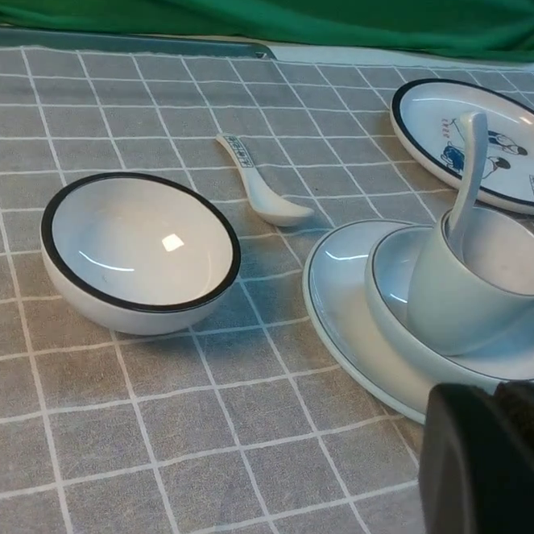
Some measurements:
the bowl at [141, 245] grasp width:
11.0 centimetres
